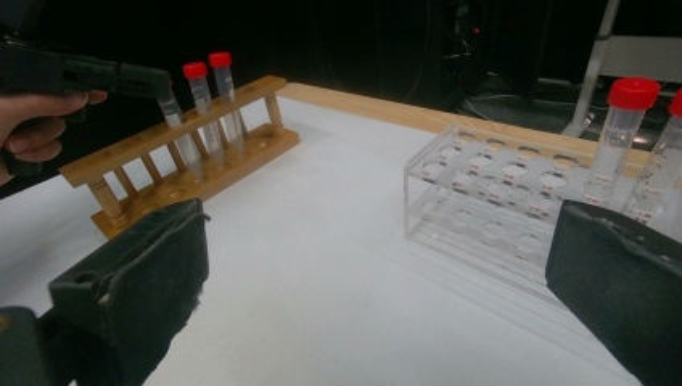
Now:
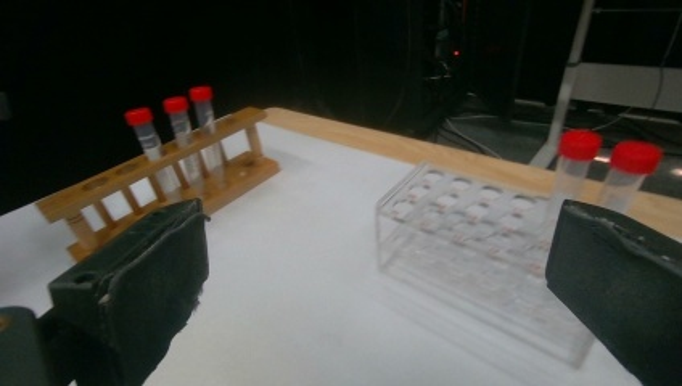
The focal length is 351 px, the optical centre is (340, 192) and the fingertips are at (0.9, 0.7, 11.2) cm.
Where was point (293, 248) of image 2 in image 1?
[316, 217]
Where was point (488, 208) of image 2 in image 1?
[525, 168]
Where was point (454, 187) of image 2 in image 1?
[487, 148]
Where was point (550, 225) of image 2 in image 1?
[596, 183]
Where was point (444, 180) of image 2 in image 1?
[476, 142]
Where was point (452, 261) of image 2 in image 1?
[486, 224]
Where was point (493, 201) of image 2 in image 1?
[530, 161]
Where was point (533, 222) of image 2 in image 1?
[575, 181]
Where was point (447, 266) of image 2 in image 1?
[481, 229]
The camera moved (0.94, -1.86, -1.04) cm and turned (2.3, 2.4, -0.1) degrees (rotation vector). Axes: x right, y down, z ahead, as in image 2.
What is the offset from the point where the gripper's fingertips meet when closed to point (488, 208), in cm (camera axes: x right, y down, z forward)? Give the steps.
Same point in image 1: (525, 168)
Lens distortion: small
With the camera's turn undone = (525, 168) rotated by (-2.3, -2.4, 0.1) degrees = (506, 183)
Parallax in y = 183 - 208 = -25 px
Pixels from centre = 183 - 192 = -9 px
Depth = (focal length × move down - pixels from centre × move ahead) / parallax = (351 × (-1.86) - (-9) × (-1.04)) / (-25) = (-652.86 - 9.36) / (-25) = -662.22 / (-25) = 26.5 cm
Right of the camera = (x - centre x) × depth / focal length = (488 - 340) × 26.5 / 351 = 11.2 cm
Down from the camera = (y - centre y) × depth / focal length = (208 - 192) × 26.5 / 351 = 1.2 cm
From the fingertips = (right, down, depth) - fingertips = (11.2, 1.2, 26.5) - (0.9, 0.7, 11.2) = (10.3, 0.5, 15.3) cm
Would closing now pinch that exact spot? no
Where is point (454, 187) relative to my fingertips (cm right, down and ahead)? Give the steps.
Same point in image 1: (487, 148)
Lens distortion: small
With the camera's turn undone = (487, 148) rotated by (-2.3, -2.4, 0.1) degrees = (470, 163)
Parallax in y = 163 - 187 = -24 px
Pixels from centre = 163 - 192 = -29 px
Depth = (focal length × move down - pixels from centre × move ahead) / parallax = (351 × (-1.86) - (-29) × (-1.04)) / (-24) = (-652.86 - 30.16) / (-24) = -683.02 / (-24) = 28.5 cm
Right of the camera = (x - centre x) × depth / focal length = (454 - 340) × 28.5 / 351 = 9.3 cm
Down from the camera = (y - centre y) × depth / focal length = (187 - 192) × 28.5 / 351 = -0.4 cm
From the fingertips = (right, down, depth) - fingertips = (9.3, -0.4, 28.5) - (0.9, 0.7, 11.2) = (8.4, -1.1, 17.3) cm
Would closing now pinch that exact spot? no
